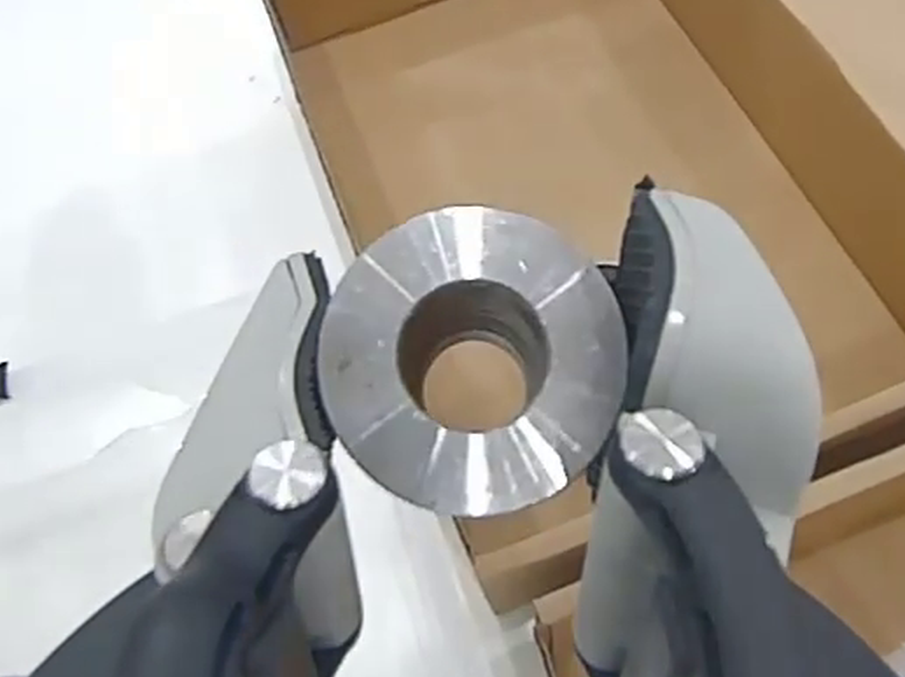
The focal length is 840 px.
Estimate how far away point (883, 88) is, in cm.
33.7
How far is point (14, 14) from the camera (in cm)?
49.6
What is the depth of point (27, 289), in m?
0.394
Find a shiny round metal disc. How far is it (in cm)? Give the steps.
Position in the image: (466, 272)
Endpoints: (471, 207), (471, 515)
Span in pixels = 515 - 207 = 308 px
Physical span ~ 4.2 cm
Distance from the camera = focal length * physical span / span in pixels = 840 * 4.2 / 308 = 11.5 cm
